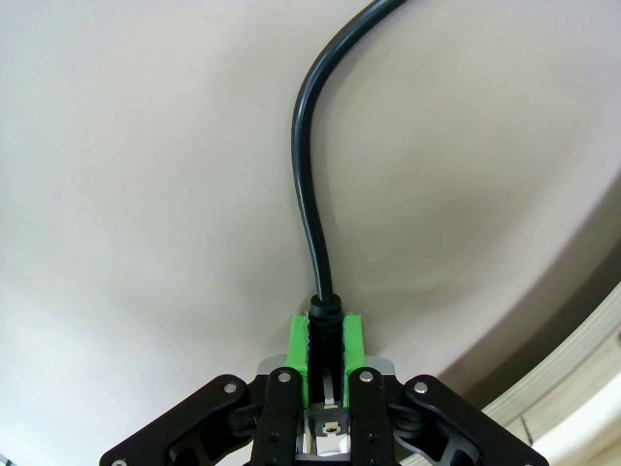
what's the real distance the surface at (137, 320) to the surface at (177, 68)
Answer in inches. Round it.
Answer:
5
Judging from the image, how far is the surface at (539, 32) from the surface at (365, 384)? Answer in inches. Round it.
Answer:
5
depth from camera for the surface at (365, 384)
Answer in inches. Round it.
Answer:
4
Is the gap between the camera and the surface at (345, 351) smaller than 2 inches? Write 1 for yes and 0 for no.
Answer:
0
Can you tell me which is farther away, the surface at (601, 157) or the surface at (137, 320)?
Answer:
surface at (137, 320)
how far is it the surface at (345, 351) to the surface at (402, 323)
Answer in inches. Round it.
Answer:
2
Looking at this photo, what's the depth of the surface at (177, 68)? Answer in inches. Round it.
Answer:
4
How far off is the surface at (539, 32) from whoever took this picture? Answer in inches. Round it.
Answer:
4
